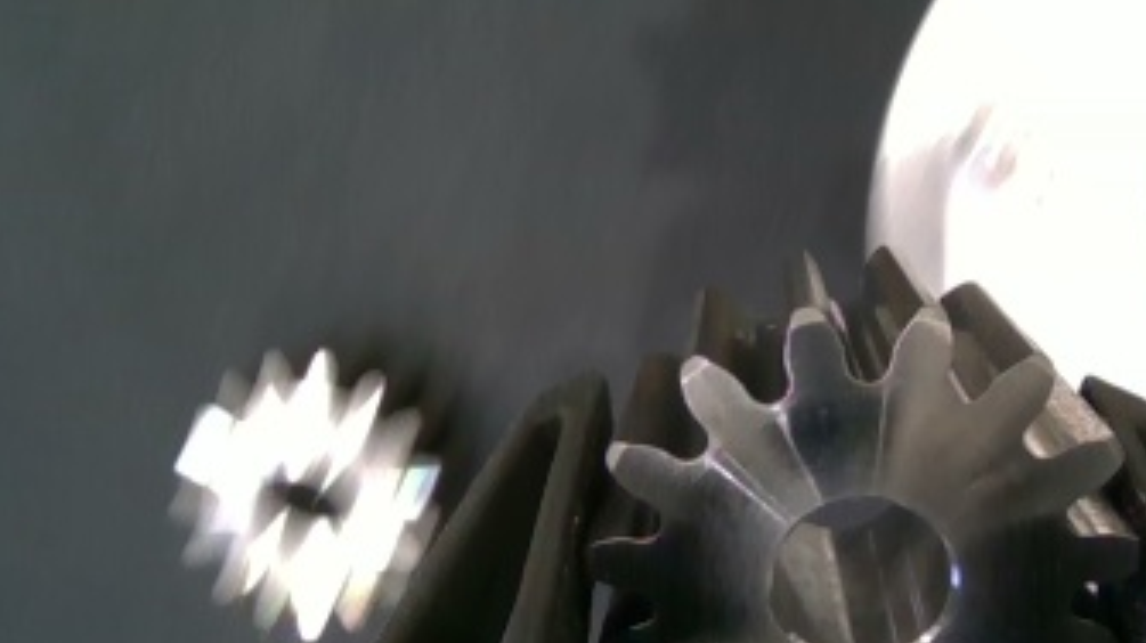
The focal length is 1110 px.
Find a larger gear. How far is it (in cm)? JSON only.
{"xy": [870, 562], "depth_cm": 10.8}
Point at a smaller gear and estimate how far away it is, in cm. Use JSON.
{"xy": [309, 477], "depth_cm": 17.9}
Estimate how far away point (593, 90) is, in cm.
18.1
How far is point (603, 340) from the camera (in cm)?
19.5
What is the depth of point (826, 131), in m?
0.182
